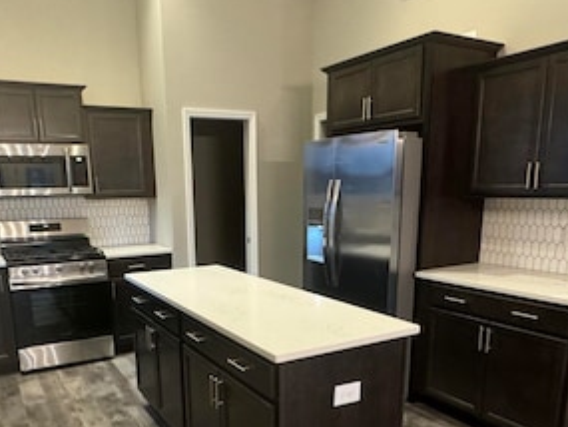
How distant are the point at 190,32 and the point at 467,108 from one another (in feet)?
8.44

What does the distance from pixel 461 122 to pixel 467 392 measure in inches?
67.5

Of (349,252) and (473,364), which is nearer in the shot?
(473,364)

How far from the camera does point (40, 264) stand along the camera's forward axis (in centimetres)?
392

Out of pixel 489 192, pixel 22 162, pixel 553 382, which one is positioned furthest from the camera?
pixel 22 162

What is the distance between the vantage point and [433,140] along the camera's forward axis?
3400 mm

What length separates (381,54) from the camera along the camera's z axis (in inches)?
144

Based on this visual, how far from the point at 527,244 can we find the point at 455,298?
2.27 feet

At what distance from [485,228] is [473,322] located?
0.91m

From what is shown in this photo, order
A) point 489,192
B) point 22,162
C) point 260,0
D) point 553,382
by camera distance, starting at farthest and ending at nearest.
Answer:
point 260,0 → point 22,162 → point 489,192 → point 553,382

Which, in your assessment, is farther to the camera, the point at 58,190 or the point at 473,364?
the point at 58,190

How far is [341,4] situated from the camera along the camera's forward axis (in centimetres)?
515

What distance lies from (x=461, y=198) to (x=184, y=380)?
2220 mm

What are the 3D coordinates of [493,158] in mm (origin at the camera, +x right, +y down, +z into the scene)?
(1275, -292, 3327)

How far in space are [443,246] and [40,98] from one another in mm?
3427

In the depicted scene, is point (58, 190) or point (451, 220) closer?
point (451, 220)

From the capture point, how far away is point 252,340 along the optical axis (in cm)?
180

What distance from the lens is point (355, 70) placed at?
390 cm

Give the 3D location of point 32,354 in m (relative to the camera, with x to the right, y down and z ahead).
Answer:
(-2.09, 1.17, 3.85)

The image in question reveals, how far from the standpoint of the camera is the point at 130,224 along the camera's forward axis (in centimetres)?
506

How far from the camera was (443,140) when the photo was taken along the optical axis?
343 cm

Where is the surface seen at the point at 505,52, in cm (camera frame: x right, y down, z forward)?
(141, -98, 363)

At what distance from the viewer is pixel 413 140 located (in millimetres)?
3336
